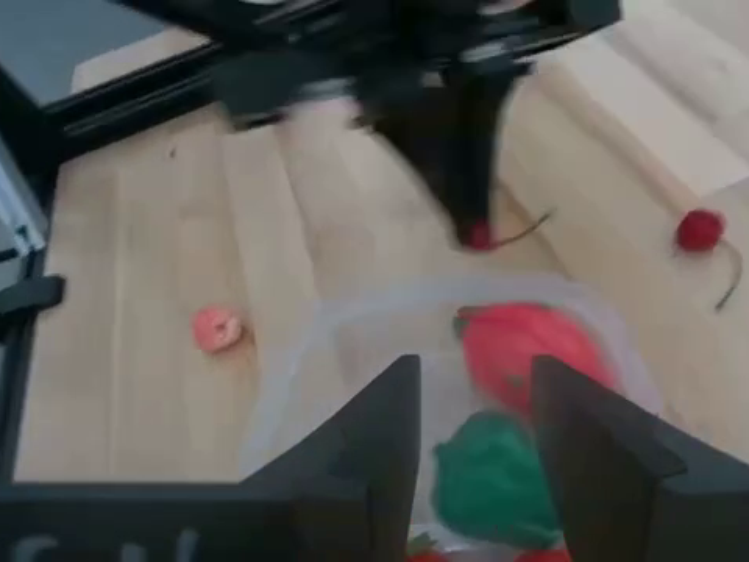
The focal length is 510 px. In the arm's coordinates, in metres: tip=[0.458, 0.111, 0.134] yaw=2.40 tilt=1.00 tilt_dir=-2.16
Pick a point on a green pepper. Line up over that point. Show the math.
Green pepper: at (492, 505)
Spot straight below the gripper: (525, 482)
Error right in the picture: about -0.012 m
Error up in the picture: about -0.007 m
Picture right, in the arm's axes = (cos(yaw), sin(yaw)) = (cos(2.40), sin(2.40)) = (-0.737, 0.675)
Picture up, in the arm's axes = (-sin(yaw), cos(yaw)) = (-0.675, -0.737)
Move = error right * picture right + error up * picture up = -0.012 * (-0.737, 0.675) + (-0.007) * (-0.675, -0.737) = (0.014, -0.003) m
Target = tip + move = (0.458, 0.111) + (0.014, -0.003) = (0.472, 0.108) m
Length of the move = sqrt(0.014^2 + (-0.003)^2) = 0.014 m
Lined up before the move (within 0.02 m)? 0.014 < 0.02, so yes
